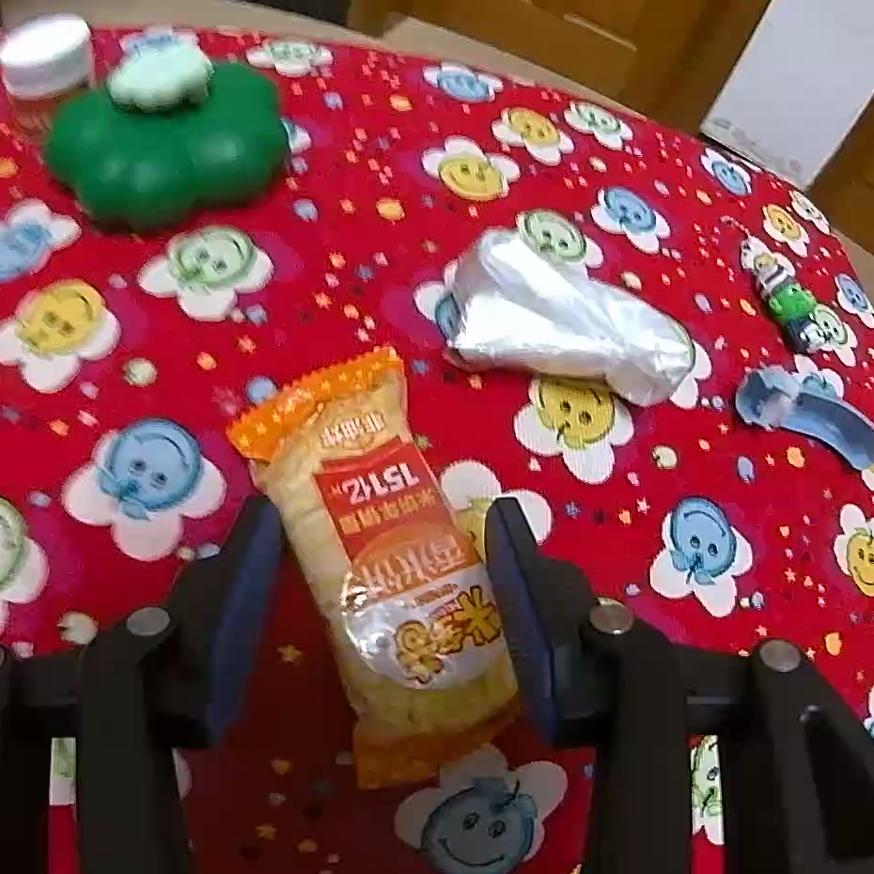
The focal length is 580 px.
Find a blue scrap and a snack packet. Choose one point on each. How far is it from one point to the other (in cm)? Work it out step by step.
Blue scrap: at (813, 414), depth ≈ 18.0 cm
Snack packet: at (388, 569), depth ≈ 11.3 cm
Gap in the image plane ≈ 16.5 cm
Depth gap = 18.0 - 11.3 = 6.7 cm
Total distance = √(gap in the image plane² + depth gap²) = √(16.5² + 6.7²) = 17.8 cm
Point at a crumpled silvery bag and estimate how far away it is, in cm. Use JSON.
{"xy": [569, 315], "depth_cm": 15.6}
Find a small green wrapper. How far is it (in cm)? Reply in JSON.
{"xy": [788, 297], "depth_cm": 21.0}
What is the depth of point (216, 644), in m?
0.074
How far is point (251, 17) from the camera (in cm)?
138.9
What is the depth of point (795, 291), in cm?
21.0
